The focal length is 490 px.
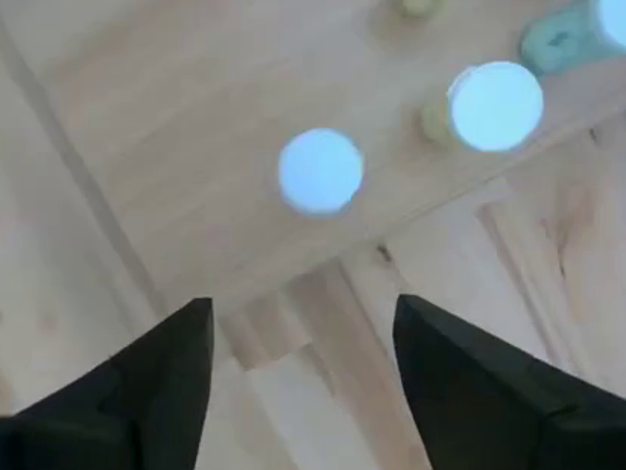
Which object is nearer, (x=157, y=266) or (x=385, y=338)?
(x=157, y=266)

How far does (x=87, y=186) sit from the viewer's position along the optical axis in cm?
25.9

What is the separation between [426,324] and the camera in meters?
0.091

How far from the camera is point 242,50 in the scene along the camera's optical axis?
203 mm

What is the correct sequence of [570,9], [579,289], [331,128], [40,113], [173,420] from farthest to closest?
[579,289], [40,113], [331,128], [570,9], [173,420]

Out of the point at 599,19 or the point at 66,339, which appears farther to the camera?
the point at 66,339

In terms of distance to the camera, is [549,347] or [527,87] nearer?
[527,87]

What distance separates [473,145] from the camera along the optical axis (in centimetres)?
15.0

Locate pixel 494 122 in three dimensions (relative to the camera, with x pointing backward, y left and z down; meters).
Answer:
(-0.149, -0.052, -0.033)

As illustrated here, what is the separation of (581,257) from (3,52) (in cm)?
32.2

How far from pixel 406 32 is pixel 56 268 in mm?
221

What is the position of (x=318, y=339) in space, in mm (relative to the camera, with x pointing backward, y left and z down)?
(-278, -2, 59)

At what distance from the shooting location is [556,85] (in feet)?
0.678

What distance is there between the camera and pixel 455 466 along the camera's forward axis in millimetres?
83

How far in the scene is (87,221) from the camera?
264mm

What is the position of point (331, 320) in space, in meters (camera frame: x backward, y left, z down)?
(-0.276, -0.010, 0.047)

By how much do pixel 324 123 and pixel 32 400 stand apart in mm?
245

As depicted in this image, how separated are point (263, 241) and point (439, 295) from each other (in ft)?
0.356

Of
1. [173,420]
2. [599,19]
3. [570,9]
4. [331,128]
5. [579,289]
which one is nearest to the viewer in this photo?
[173,420]

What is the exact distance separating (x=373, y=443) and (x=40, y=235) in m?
0.227

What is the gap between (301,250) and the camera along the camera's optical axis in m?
0.221

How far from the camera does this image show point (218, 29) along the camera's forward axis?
0.201 metres

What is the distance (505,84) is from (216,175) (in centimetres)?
11.9
